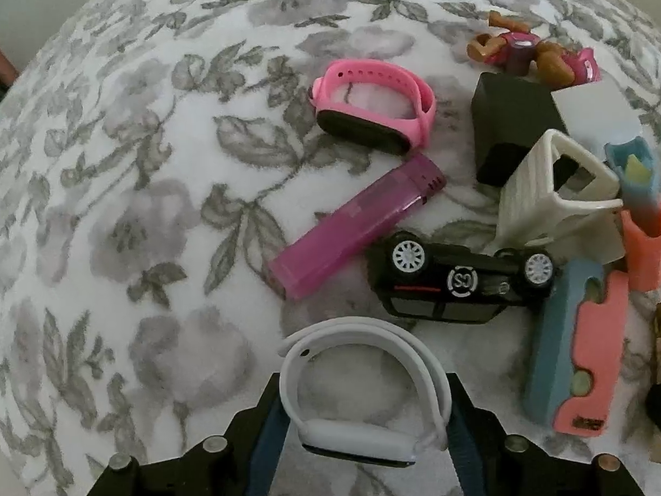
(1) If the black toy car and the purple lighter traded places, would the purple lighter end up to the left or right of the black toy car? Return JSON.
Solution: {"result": "right"}
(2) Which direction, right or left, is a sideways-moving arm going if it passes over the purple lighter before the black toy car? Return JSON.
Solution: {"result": "right"}
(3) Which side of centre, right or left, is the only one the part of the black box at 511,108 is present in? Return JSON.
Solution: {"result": "right"}
